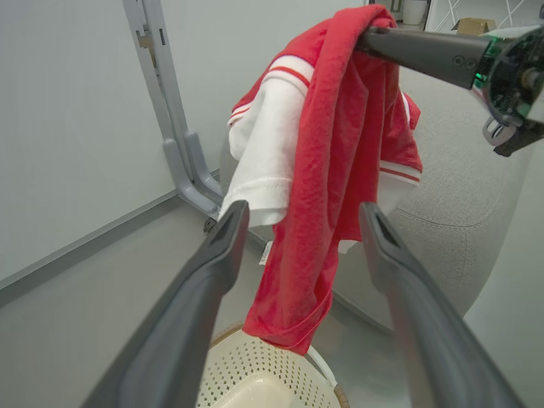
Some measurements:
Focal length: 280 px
In terms of distance to the camera, between the spot at (459, 232) and the spot at (122, 34) the larger belongs to the spot at (122, 34).
Seen from the camera, the spot at (69, 145) lies at a depth of 66.5 centimeters.
Between the spot at (124, 16) and the spot at (457, 336), the one that comes first in depth is the spot at (457, 336).
The straight-line distance between the spot at (124, 16) and the spot at (11, 218) is 51.6 centimeters.
The spot at (11, 218) appears at a camera distance of 63.4 centimeters.
Along the camera's viewing axis, the spot at (480, 303) is 60.4 centimeters out.
